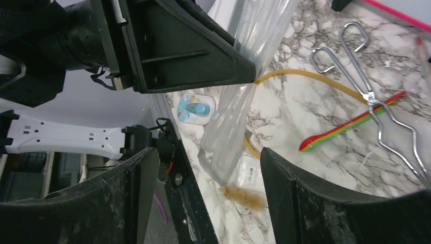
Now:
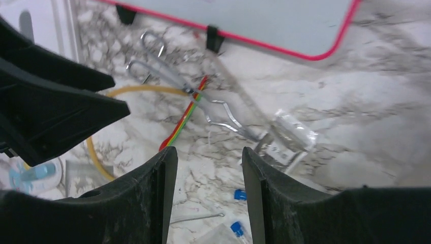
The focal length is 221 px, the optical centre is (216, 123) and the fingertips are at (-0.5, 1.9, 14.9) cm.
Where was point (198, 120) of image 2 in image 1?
[363, 134]
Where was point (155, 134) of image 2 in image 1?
[307, 125]
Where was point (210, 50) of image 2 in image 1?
[429, 64]
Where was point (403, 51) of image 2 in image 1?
out of view
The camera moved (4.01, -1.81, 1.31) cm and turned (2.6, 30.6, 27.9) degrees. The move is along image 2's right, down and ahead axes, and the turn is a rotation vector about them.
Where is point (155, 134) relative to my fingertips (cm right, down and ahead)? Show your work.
Same point in image 1: (307, 125)
Lens distortion: small
Corrected for the turn = (307, 125) rotated by (-2.6, -30.6, -27.9) degrees = (182, 122)
Parallax in x = 182 - 155 = 27 px
Pixels from centre = 182 - 216 = -34 px
Depth = (focal length · move right - pixels from centre · move ahead) / parallax = (221 · 4.01 - (-34) · 1.31) / 27 = (886.21 - (-44.54)) / 27 = 930.75 / 27 = 34.5 cm
Right of the camera = (x - centre x) · depth / focal length = (155 - 216) · 34.5 / 221 = -9.5 cm
Down from the camera = (y - centre y) · depth / focal length = (134 - 123) · 34.5 / 221 = 1.7 cm
Offset = (right, down, depth) - fingertips = (-9.5, 1.7, 34.5) - (-0.5, 1.9, 14.9) = (-9.0, -0.2, 19.6) cm
Between the fingers? no
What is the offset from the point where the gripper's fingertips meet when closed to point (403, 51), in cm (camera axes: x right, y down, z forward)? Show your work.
Same point in image 1: out of view, so can't triangulate
Estimated depth ≈ 23.2 cm
Right of the camera ≈ 19.9 cm
Down from the camera ≈ -7.7 cm
Offset = (right, down, depth) - fingertips = (19.9, -7.7, 23.2) - (-0.5, 1.9, 14.9) = (20.4, -9.6, 8.3) cm
Between the fingers? no
